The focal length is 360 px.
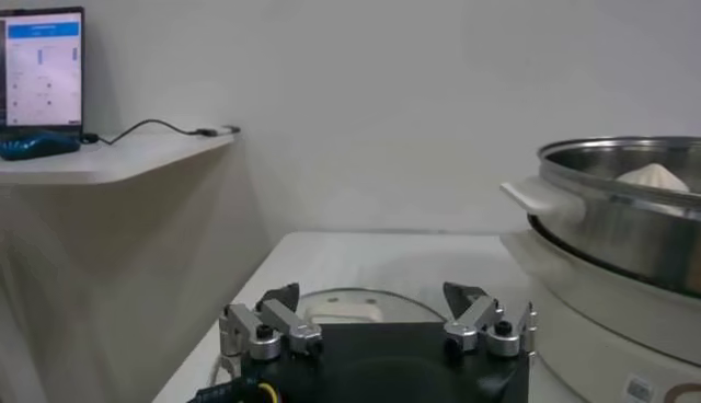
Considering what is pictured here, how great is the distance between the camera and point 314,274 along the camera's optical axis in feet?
1.94

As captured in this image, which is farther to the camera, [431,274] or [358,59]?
[358,59]

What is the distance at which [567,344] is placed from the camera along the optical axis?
339 millimetres

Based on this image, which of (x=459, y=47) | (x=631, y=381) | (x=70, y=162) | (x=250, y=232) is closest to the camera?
(x=631, y=381)

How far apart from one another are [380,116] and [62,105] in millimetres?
636

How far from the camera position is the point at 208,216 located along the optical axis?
802mm

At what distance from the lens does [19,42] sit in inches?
28.66

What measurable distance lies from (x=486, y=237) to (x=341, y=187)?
30.4 cm

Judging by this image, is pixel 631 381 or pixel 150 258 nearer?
pixel 631 381

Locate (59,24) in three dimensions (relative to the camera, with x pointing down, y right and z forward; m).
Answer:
(-0.361, -0.591, 0.715)

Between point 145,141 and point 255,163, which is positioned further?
point 255,163

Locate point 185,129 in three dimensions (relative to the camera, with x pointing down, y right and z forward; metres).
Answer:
(-0.159, -0.357, 0.760)

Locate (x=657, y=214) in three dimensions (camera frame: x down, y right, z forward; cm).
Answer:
(0.6, 21.1, 24.7)

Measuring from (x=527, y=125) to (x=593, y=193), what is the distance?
0.41 m

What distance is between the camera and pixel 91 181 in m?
0.42

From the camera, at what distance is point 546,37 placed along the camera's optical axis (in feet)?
1.99

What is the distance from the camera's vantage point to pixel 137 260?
0.86m

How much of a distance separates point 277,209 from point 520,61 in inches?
21.49

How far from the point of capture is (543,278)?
332mm

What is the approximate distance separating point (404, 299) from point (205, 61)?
0.59 metres

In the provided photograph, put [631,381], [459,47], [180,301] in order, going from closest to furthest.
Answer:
1. [631,381]
2. [459,47]
3. [180,301]

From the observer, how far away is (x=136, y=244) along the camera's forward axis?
849mm

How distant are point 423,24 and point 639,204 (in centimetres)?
50.0
